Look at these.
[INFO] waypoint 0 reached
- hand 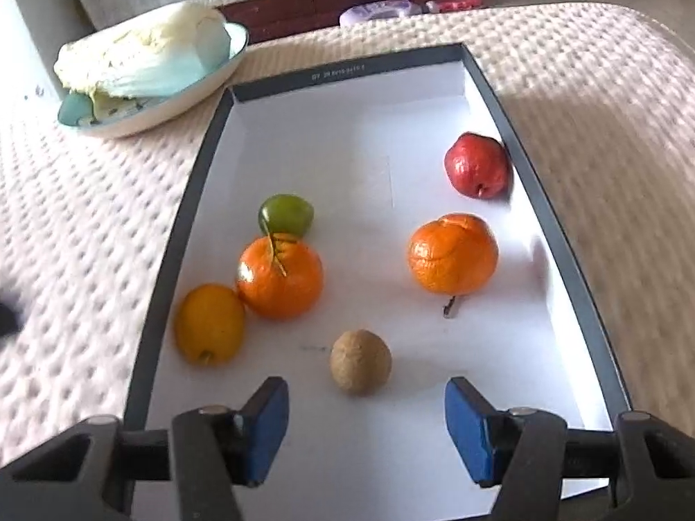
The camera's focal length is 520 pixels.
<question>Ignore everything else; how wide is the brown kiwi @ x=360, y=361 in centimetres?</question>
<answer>2.4 centimeters</answer>
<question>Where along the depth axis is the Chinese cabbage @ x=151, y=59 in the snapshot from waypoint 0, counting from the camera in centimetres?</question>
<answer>39.4 centimeters</answer>
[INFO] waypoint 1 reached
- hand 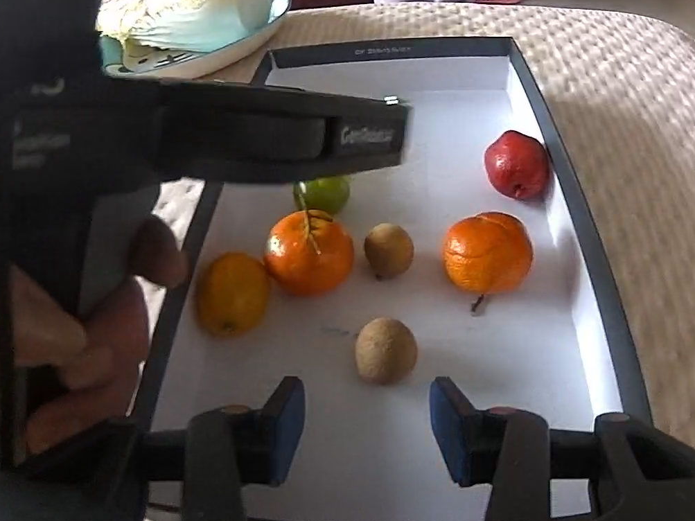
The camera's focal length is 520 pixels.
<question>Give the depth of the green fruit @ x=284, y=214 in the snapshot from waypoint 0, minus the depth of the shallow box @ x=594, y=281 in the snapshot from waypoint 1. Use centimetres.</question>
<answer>6.6 centimeters</answer>
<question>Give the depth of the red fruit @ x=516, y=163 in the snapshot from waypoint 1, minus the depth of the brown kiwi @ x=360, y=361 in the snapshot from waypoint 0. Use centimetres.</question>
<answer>5.8 centimeters</answer>
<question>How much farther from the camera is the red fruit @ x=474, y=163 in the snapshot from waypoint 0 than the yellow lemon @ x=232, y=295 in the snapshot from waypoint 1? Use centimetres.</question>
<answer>4.7 centimeters</answer>
